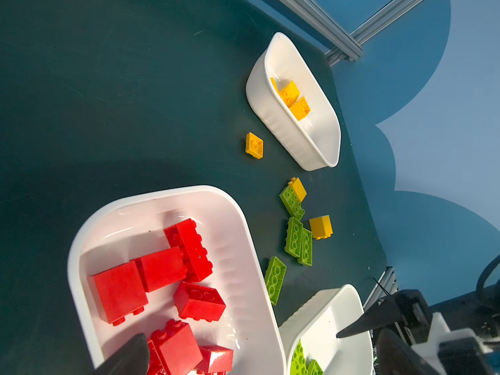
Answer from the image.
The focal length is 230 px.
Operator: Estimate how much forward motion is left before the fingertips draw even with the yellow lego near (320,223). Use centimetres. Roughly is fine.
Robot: 34
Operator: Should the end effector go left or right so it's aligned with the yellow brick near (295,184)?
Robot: right
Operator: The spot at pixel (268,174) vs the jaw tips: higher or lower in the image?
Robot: higher
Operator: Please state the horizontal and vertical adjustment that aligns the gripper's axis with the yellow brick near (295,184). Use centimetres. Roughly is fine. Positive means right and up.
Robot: 7, -8
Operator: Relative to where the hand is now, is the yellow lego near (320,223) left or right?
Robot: right
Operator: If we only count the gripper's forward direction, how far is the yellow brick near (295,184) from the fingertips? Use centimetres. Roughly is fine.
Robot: 35
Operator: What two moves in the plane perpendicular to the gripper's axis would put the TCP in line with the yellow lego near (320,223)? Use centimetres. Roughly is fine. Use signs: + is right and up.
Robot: 12, -15
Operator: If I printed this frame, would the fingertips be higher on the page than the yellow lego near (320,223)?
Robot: no
